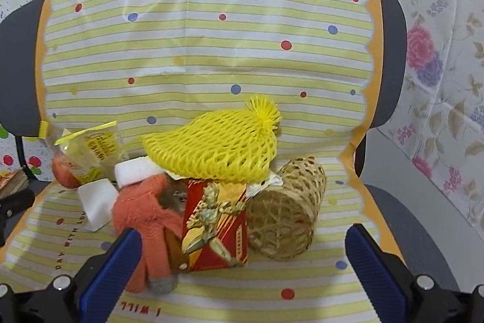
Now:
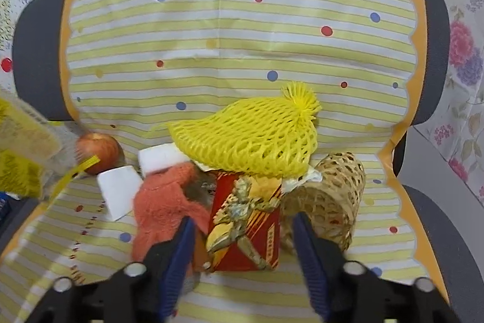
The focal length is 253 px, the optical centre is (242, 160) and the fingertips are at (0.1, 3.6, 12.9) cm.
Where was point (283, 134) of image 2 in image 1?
[246, 143]
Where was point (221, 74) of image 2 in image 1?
[188, 89]
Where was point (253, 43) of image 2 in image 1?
[217, 59]
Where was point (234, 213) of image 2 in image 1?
[204, 217]
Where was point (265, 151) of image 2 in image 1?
[229, 160]
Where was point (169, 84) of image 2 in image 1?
[140, 99]
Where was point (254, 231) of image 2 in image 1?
[224, 233]
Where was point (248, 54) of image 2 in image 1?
[213, 70]
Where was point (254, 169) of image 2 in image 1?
[220, 176]
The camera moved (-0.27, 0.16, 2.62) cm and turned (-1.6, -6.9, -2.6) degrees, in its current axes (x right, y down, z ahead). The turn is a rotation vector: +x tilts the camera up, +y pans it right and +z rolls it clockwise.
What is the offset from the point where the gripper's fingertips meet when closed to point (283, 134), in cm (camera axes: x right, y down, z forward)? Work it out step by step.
In image 1: (246, 143)
Lens distortion: small
Without the rotation = (246, 143) rotated by (1.6, 6.9, 2.6) degrees = (278, 137)
Shift in x = 278 - 283 = -5 px, too small to triangulate
Estimated depth ≈ 23.6 cm
Right of the camera = (x - centre x) · depth / focal length = (283 - 242) · 23.6 / 253 = 3.8 cm
Down from the camera = (y - centre y) · depth / focal length = (134 - 160) · 23.6 / 253 = -2.4 cm
Offset = (right, down, depth) - fingertips = (3.8, -2.4, 23.6) - (0.1, 3.6, 12.9) = (3.7, -6.0, 10.7) cm
Would closing now pinch that exact spot? no
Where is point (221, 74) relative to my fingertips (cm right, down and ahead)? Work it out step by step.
In image 1: (188, 89)
Lens distortion: small
Without the rotation = (188, 89) rotated by (1.6, 6.9, 2.6) degrees = (222, 81)
Shift in y = 81 - 74 = 7 px, too small to triangulate
Estimated depth ≈ 32.3 cm
Right of the camera ≈ -2.8 cm
Down from the camera ≈ -11.5 cm
Offset = (right, down, depth) - fingertips = (-2.8, -11.5, 32.3) - (0.1, 3.6, 12.9) = (-2.9, -15.1, 19.4) cm
Would closing now pinch that exact spot? no
